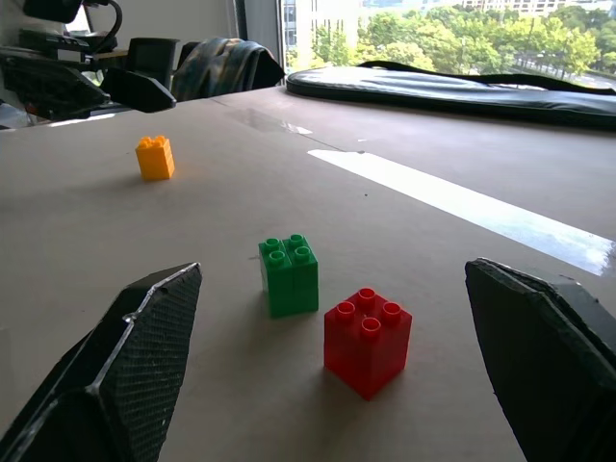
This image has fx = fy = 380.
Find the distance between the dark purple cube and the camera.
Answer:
No dark purple cube in view
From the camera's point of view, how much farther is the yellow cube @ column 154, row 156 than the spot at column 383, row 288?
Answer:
Around 6.0 in
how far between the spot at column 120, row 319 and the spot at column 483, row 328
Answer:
Around 3.2 in
